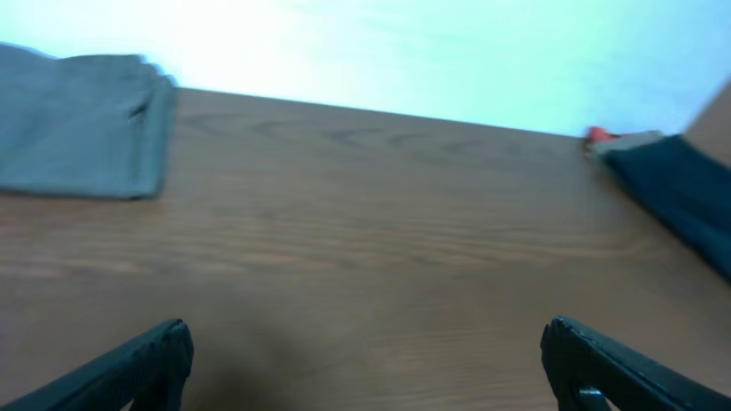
Prompt: The grey fabric at x=87, y=104 — how far ahead of the fingertips along the approach axis?
A: 329 mm
B: 154 mm
C: 72 mm
D: 34 mm
Response: A

Prompt: Give me the side offset to the grey fabric at x=87, y=104, measured from the fingertips.
A: 301 mm left
B: 301 mm right
Response: A

